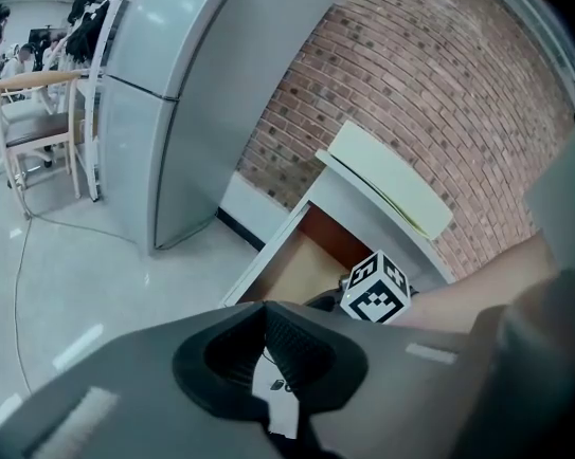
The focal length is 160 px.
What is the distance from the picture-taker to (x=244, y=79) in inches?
16.09

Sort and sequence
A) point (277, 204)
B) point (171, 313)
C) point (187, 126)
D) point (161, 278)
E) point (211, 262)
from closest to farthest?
point (187, 126) → point (171, 313) → point (161, 278) → point (211, 262) → point (277, 204)

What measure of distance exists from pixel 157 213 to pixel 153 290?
36.7 cm

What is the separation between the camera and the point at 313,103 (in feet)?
2.168

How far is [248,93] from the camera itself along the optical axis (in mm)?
485

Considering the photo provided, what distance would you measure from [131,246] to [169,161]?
543mm

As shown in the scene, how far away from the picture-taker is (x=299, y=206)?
1.099 feet

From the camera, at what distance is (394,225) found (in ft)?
0.923

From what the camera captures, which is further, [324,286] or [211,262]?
[211,262]

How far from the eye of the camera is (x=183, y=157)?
439 mm

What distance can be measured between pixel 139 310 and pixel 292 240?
0.707 metres

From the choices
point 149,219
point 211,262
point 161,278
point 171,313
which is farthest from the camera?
point 211,262

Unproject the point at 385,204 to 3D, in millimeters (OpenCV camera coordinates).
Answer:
(155, -38, 234)

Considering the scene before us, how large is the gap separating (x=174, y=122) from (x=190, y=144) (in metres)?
0.116

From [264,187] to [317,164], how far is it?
339 mm

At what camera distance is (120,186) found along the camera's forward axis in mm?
430

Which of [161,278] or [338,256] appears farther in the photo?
[161,278]

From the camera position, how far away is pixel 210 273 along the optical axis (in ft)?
2.586

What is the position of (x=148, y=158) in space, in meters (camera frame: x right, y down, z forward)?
(-0.380, -0.200, 0.320)

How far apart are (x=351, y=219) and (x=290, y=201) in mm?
648

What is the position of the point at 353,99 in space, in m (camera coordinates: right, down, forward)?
(0.329, -0.603, 0.609)

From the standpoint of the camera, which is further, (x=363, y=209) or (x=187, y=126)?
(x=187, y=126)

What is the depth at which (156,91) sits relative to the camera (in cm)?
22.2
